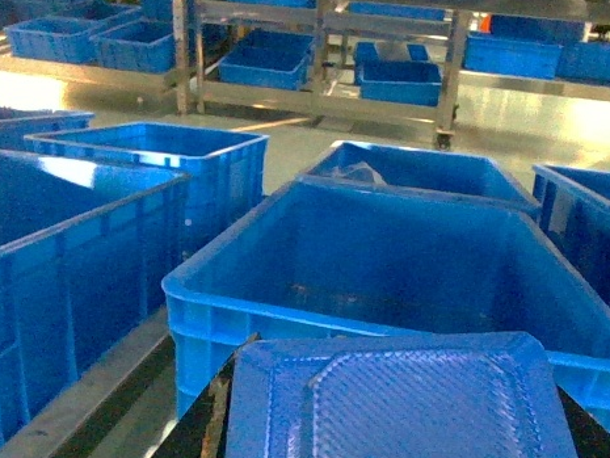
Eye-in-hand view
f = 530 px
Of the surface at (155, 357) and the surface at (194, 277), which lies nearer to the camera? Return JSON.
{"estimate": "surface at (194, 277)"}
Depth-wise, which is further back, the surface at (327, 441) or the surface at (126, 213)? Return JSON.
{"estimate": "surface at (126, 213)"}
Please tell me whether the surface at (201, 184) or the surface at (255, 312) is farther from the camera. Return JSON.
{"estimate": "surface at (201, 184)"}
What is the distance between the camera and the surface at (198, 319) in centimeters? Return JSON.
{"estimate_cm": 35.3}
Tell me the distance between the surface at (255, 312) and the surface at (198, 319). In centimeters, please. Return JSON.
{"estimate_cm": 4.2}
